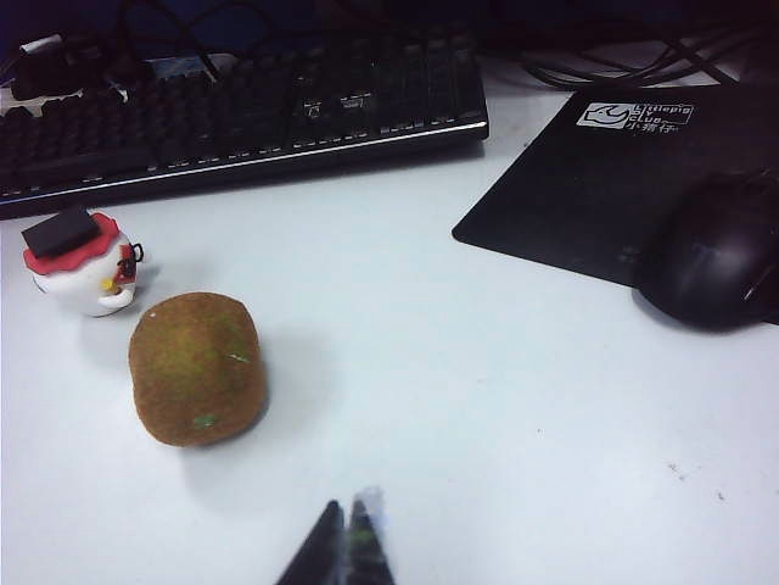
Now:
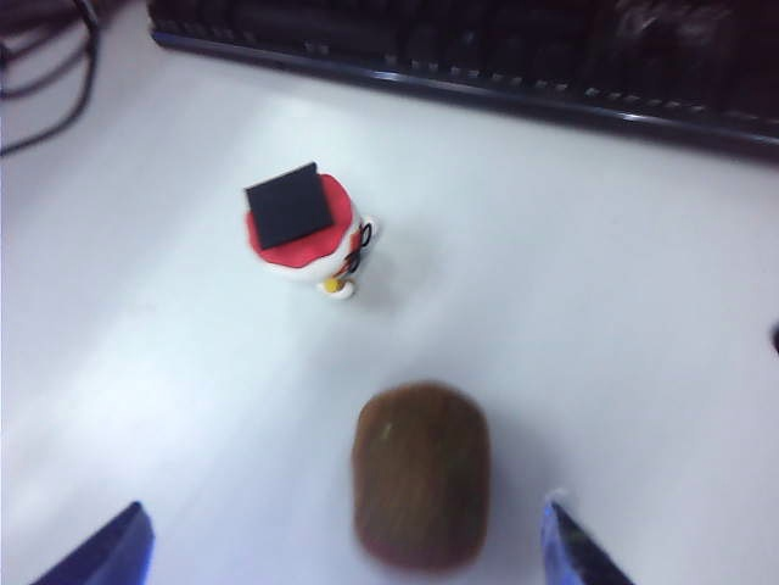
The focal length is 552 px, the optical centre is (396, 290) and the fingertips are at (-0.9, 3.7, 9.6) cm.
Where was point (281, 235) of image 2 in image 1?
[53, 242]
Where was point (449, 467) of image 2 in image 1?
[211, 319]
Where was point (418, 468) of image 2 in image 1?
[182, 324]
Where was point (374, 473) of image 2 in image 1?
[145, 341]
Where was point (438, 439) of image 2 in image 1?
[200, 306]
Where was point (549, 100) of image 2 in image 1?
[269, 158]
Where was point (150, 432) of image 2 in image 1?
out of view
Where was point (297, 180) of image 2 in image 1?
[68, 213]
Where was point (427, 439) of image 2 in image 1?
[190, 309]
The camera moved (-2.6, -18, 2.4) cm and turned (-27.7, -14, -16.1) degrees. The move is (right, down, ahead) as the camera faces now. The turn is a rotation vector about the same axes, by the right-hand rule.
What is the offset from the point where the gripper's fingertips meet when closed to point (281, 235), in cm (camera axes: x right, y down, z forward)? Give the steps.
In image 1: (53, 242)
Lens distortion: small
Without the rotation = (53, 242) rotated by (27.7, 14, 16.1) degrees = (236, -128)
Shift in y = -128 − 235 = -363 px
Pixels from centre = -128 − 290 = -418 px
Depth = (focal length × move down − pixels from centre × move ahead) / shift = (552 × (-18) − (-418) × 2.4) / (-363) = (-9936 − (-1003.2)) / (-363) = -8932.8 / (-363) = 24.6 cm
Right of the camera = (x − centre x) × depth / focal length = (281 − 396) × 24.6 / 552 = -5.1 cm
Down from the camera = (y − centre y) × depth / focal length = (235 − 290) × 24.6 / 552 = -2.5 cm
From the fingertips = (right, down, depth) − fingertips = (-5.1, -2.5, 24.6) − (-0.9, 3.7, 9.6) = (-4.2, -6.2, 15.0) cm
Between the fingers? no
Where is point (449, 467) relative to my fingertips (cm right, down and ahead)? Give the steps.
In image 1: (211, 319)
Lens distortion: small
Without the rotation = (211, 319) rotated by (27.7, 14, 16.1) degrees = (379, 5)
Shift in y = 5 − 467 = -462 px
Pixels from centre = 5 − 290 = -285 px
Depth = (focal length × move down − pixels from centre × move ahead) / shift = (552 × (-18) − (-285) × 2.4) / (-462) = (-9936 − (-684)) / (-462) = -9252 / (-462) = 20.0 cm
Right of the camera = (x − centre x) × depth / focal length = (449 − 396) × 20.0 / 552 = 1.9 cm
Down from the camera = (y − centre y) × depth / focal length = (467 − 290) × 20.0 / 552 = 6.4 cm
From the fingertips = (right, down, depth) − fingertips = (1.9, 6.4, 20.0) − (-0.9, 3.7, 9.6) = (2.8, 2.7, 10.4) cm
Between the fingers? no
